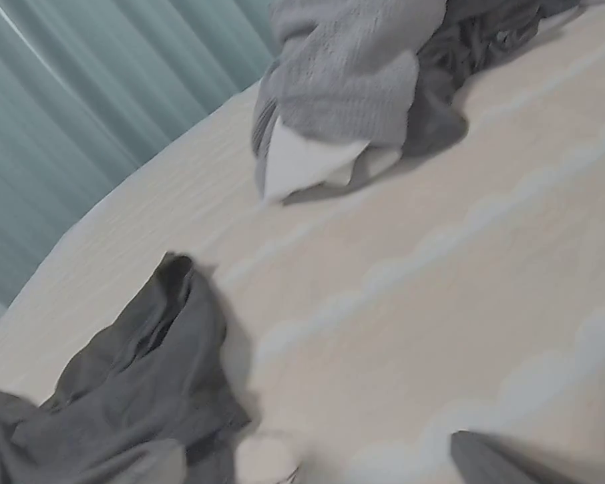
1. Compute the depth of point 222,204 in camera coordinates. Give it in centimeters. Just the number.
34.0
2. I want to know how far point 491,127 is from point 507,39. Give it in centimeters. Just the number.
11.3
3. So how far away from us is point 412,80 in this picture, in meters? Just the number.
0.179
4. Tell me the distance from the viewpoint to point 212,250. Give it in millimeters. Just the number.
274
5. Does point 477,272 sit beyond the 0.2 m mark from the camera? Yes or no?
no
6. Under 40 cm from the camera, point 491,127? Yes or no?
yes
